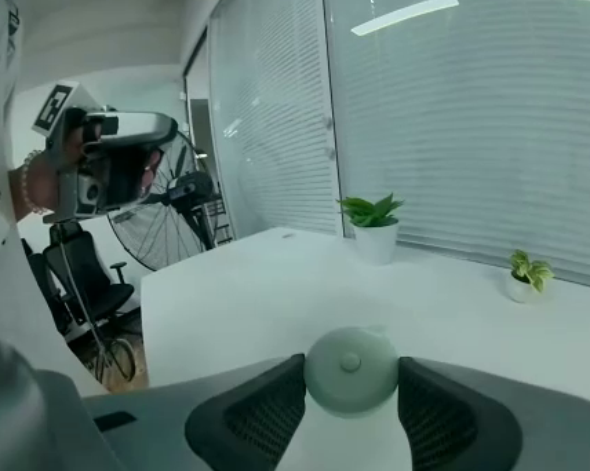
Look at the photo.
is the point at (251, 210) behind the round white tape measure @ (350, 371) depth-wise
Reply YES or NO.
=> YES.
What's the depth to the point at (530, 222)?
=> About 10.5 in.
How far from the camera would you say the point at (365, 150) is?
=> About 22.4 in.
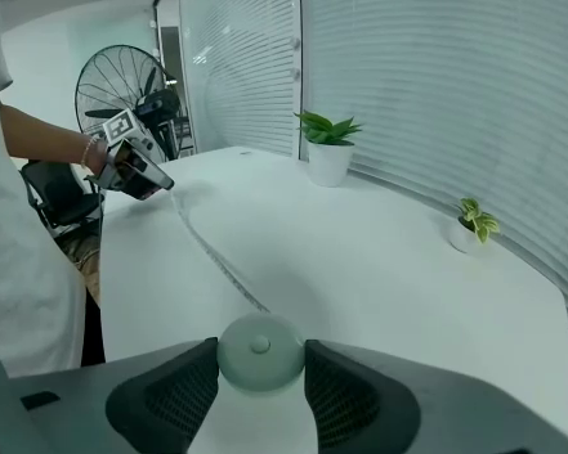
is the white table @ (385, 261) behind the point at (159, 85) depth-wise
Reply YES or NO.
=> NO.
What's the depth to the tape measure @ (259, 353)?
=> About 3.6 in.
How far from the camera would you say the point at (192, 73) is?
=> About 43.0 in.
